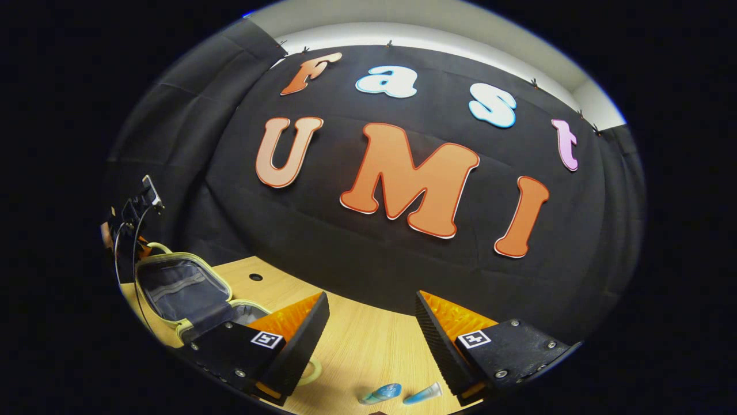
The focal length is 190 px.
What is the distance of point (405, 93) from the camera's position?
1.755 feet

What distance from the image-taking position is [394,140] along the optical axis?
0.528 meters

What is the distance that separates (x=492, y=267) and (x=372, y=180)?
0.502 metres

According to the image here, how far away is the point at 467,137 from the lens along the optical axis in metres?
0.489

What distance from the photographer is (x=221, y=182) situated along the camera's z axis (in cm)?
68.7

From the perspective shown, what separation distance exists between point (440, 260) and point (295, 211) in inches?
20.23

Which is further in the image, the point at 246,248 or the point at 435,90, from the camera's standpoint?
the point at 246,248

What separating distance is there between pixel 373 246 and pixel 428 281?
0.224 metres

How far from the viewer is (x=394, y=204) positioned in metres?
0.533

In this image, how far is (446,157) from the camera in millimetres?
498

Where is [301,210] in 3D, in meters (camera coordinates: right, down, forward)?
(-0.242, -0.010, 0.607)

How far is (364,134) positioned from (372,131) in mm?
31

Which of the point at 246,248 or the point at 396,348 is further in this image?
the point at 246,248

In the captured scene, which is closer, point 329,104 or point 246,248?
point 329,104

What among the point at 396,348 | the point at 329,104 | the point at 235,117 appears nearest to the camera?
the point at 396,348

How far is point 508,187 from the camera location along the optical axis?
1.528 feet

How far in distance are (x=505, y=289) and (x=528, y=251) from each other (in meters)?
0.176

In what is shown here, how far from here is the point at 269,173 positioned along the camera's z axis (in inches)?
24.71

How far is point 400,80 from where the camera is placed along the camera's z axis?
54.1 centimetres

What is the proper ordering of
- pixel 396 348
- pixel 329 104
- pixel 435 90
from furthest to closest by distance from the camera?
pixel 329 104 > pixel 435 90 > pixel 396 348

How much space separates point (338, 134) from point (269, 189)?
35.3 cm

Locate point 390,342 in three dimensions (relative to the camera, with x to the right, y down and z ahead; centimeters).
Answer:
(5.8, 45.9, 44.5)

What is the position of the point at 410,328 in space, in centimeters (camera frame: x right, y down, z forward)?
(13.8, 47.1, 54.0)
